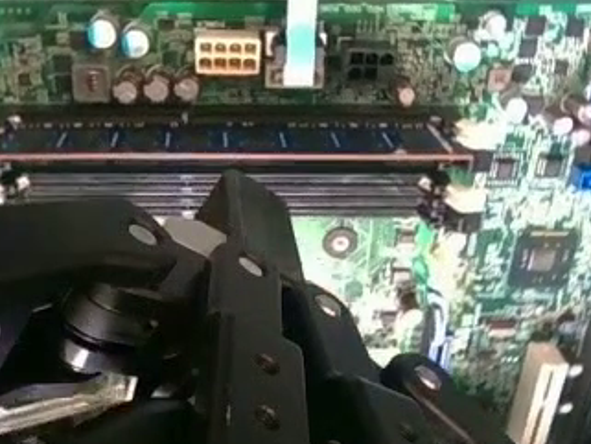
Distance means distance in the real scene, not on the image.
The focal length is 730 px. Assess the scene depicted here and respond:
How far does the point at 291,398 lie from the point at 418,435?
0.02m

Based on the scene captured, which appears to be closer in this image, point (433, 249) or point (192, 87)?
point (192, 87)

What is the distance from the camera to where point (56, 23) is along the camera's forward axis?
209 millimetres

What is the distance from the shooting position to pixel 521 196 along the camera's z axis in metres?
0.25

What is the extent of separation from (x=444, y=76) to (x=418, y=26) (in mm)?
18

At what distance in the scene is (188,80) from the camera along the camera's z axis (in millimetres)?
210

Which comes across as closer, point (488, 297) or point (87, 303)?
point (87, 303)

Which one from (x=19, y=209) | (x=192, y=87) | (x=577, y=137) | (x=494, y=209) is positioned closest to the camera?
(x=19, y=209)

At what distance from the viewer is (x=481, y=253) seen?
262mm

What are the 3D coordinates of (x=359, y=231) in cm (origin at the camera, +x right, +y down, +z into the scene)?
(2.2, 0.3, 25.3)

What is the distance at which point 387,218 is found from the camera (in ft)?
0.82

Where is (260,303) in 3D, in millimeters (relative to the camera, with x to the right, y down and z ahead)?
(-5, 12, 107)

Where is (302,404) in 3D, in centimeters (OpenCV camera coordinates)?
(0.1, 2.2, 8.8)

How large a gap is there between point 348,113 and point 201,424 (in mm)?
158

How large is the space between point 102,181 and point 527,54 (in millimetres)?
137

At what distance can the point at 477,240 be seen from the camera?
259mm

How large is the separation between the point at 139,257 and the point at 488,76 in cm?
15.7

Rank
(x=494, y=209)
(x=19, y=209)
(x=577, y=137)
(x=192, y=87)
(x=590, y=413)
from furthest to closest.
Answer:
(x=590, y=413) → (x=494, y=209) → (x=577, y=137) → (x=192, y=87) → (x=19, y=209)

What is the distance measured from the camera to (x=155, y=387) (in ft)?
0.34

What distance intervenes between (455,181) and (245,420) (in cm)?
17.1

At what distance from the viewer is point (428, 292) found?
266 mm

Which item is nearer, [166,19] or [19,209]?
[19,209]

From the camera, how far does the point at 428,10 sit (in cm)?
22.0
